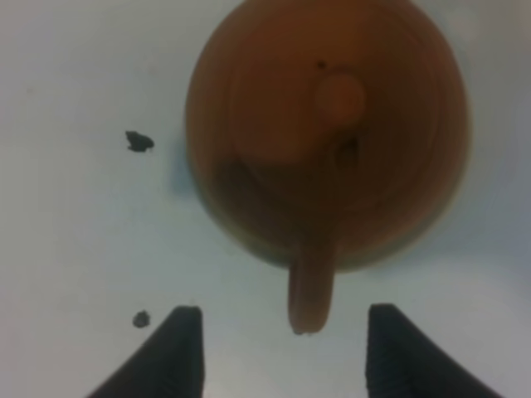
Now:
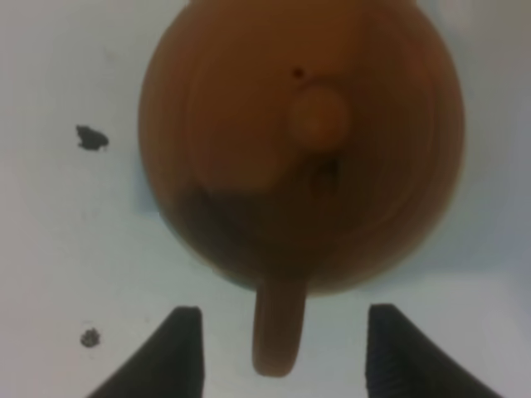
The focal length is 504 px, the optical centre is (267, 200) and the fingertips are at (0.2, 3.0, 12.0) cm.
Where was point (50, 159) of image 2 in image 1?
[103, 161]
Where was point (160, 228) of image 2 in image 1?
[199, 218]
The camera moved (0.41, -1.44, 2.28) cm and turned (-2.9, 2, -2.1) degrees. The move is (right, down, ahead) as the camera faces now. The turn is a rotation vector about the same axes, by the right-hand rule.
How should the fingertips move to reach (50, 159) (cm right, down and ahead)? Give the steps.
Match in image 1: (103, 161)
Lens distortion: small
Without the rotation = (103, 161) rotated by (2.9, -2, 2.1) degrees = (84, 128)
Parallax in x = 84 − 50 = 34 px
Pixels from centre = 84 − 267 = -183 px
Depth = (focal length × move right − pixels from centre × move ahead) / parallax = (504 × 0.41 − (-183) × 2.28) / 34 = (206.64 − (-417.24)) / 34 = 623.88 / 34 = 18.3 cm
Right of the camera = (x − centre x) × depth / focal length = (50 − 267) × 18.3 / 504 = -7.9 cm
Down from the camera = (y − centre y) × depth / focal length = (159 − 200) × 18.3 / 504 = -1.5 cm
Offset = (right, down, depth) − fingertips = (-7.9, -1.5, 18.3) − (0.2, 3.0, 12.0) = (-8.1, -4.5, 6.3) cm
Would the fingertips close on that exact spot? no
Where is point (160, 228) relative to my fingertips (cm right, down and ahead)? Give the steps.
Match in image 1: (199, 218)
Lens distortion: small
Without the rotation = (199, 218) rotated by (2.9, -2, 2.1) degrees = (181, 190)
Parallax in y = 190 − 228 = -38 px
Pixels from centre = 190 − 200 = -10 px
Depth = (focal length × move down − pixels from centre × move ahead) / parallax = (504 × (-1.44) − (-10) × 2.28) / (-38) = (-725.76 − (-22.8)) / (-38) = -702.96 / (-38) = 18.5 cm
Right of the camera = (x − centre x) × depth / focal length = (160 − 267) × 18.5 / 504 = -3.9 cm
Down from the camera = (y − centre y) × depth / focal length = (228 − 200) × 18.5 / 504 = 1.0 cm
Offset = (right, down, depth) − fingertips = (-3.9, 1.0, 18.5) − (0.2, 3.0, 12.0) = (-4.1, -2.0, 6.5) cm
Would the fingertips close on that exact spot? no
